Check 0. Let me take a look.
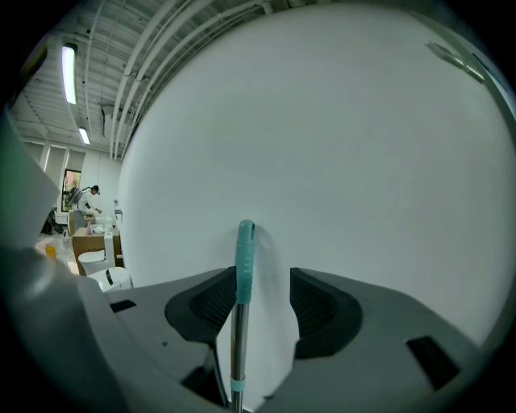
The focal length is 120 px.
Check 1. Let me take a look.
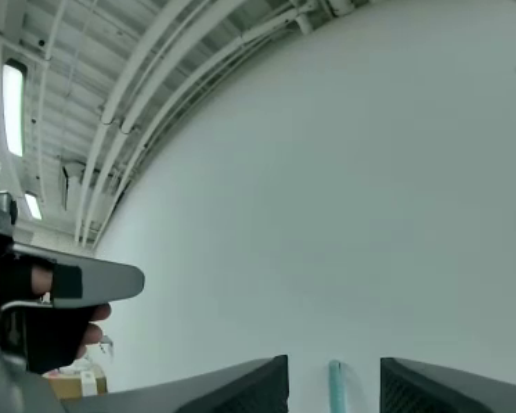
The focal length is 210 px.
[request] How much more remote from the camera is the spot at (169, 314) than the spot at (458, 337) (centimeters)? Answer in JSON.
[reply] {"estimate_cm": 53.7}
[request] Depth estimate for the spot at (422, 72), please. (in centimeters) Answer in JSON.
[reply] {"estimate_cm": 36.1}
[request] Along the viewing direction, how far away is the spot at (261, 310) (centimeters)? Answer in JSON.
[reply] {"estimate_cm": 38.8}
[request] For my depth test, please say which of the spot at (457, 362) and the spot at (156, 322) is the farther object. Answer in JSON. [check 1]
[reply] {"estimate": "spot at (156, 322)"}
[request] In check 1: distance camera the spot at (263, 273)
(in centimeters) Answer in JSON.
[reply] {"estimate_cm": 42.4}
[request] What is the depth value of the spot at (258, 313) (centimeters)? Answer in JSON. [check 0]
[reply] {"estimate_cm": 13.9}
